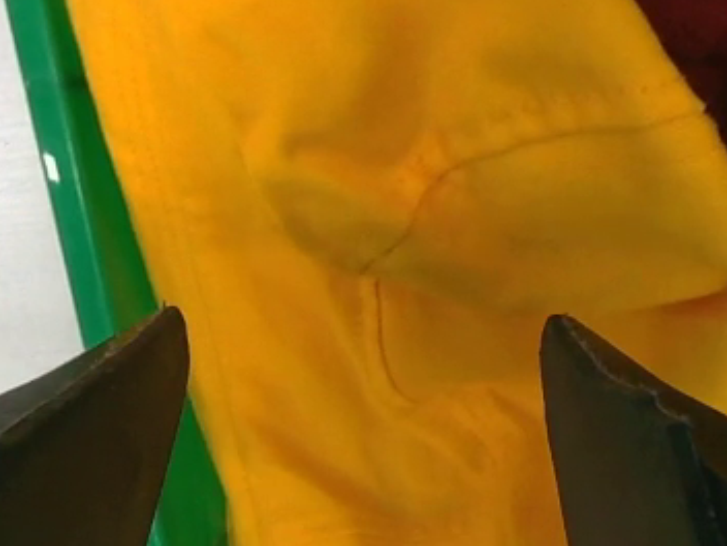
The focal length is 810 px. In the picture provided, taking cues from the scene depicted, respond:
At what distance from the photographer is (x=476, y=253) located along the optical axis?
146mm

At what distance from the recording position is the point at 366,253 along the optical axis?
151 mm

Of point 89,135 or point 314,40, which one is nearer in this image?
point 314,40

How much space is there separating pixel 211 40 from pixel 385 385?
0.301ft

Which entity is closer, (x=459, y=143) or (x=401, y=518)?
(x=459, y=143)

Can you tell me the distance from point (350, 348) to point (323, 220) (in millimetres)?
55

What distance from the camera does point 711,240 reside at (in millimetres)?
122

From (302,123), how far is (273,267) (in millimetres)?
87

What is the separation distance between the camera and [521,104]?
122mm

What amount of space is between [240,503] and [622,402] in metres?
0.158

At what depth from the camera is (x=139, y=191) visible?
0.217m

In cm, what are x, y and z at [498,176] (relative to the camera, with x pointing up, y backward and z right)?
(1.6, -13.3, 2.2)

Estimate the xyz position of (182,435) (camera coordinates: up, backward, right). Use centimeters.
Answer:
(-4.8, -24.5, -5.4)

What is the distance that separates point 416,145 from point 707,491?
0.079 metres

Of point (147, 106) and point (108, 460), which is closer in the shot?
point (108, 460)

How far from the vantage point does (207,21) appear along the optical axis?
13.5cm

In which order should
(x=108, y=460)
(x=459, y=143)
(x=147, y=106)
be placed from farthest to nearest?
1. (x=147, y=106)
2. (x=459, y=143)
3. (x=108, y=460)

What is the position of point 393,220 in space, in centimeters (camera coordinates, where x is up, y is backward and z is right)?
(0.9, -14.4, 0.5)

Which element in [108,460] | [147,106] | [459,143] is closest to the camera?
[108,460]

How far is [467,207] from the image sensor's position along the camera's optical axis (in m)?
0.141

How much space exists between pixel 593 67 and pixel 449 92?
25 mm

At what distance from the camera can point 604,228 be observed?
0.131 m

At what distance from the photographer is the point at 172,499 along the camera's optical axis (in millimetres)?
239
